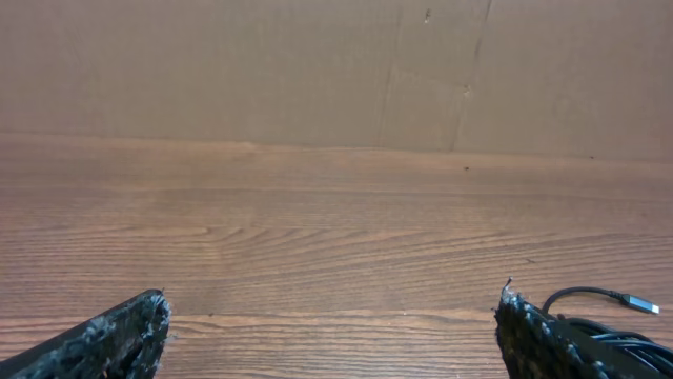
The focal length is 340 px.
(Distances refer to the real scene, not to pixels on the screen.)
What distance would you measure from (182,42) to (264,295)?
42.2 centimetres

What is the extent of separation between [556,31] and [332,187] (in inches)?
18.42

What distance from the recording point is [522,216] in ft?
1.548

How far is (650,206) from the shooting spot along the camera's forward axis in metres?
0.528

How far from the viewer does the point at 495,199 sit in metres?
0.507

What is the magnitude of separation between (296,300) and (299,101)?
37.2 cm

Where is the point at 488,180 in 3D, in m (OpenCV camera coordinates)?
(0.247, -0.015, 0.558)

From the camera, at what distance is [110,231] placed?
37.0 cm

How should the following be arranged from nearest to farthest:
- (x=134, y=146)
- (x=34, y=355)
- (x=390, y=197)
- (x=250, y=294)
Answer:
(x=34, y=355) → (x=250, y=294) → (x=390, y=197) → (x=134, y=146)

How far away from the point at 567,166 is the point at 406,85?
1.141 feet

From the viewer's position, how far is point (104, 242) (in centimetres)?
35.3

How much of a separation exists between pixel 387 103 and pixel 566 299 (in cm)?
39.6

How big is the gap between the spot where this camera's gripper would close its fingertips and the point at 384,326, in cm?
22.0

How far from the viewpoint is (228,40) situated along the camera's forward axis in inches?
20.77

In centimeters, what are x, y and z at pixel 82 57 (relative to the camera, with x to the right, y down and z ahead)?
(-39.1, -20.3, 51.9)

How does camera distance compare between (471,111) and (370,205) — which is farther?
(471,111)

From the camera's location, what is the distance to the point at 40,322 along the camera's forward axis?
0.268 meters

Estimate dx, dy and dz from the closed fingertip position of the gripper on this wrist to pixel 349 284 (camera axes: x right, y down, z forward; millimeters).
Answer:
(13, 58, 238)

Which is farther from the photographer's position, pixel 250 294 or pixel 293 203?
pixel 293 203

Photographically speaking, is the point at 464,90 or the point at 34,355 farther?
the point at 464,90

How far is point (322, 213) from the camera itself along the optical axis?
0.436m

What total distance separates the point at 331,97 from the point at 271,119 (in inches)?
4.35

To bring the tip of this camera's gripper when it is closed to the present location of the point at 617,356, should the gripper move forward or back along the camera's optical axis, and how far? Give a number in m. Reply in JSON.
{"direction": "back", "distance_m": 0.033}

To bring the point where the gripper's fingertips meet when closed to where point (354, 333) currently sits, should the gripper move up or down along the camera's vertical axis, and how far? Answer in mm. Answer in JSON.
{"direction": "down", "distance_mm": 86}

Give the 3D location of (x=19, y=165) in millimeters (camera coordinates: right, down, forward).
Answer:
(-441, -33, 468)

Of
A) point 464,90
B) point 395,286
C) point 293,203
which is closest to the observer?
point 395,286

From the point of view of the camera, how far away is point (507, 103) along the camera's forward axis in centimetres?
62.4
